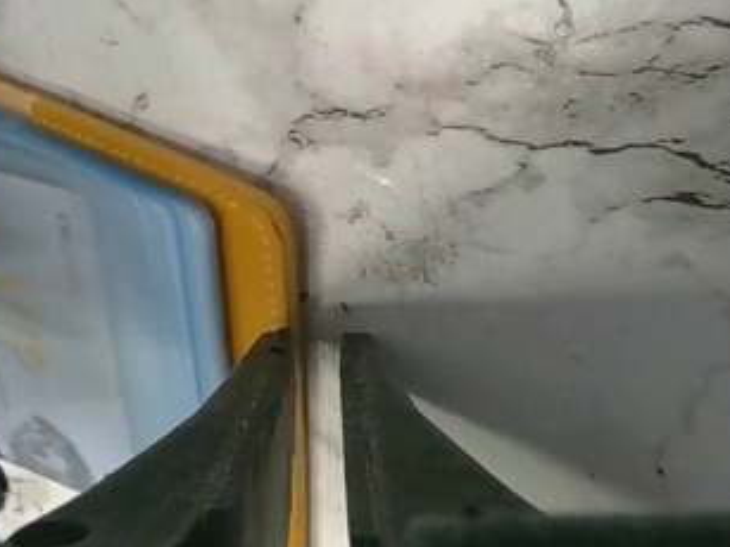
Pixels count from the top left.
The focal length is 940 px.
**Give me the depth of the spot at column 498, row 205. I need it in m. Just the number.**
0.122

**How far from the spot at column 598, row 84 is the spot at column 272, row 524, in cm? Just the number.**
6.6

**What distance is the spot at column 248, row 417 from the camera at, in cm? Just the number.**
10.7

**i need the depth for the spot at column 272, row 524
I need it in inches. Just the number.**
4.6

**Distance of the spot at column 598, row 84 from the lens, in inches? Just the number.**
4.1

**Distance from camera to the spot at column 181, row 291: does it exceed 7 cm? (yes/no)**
Yes.

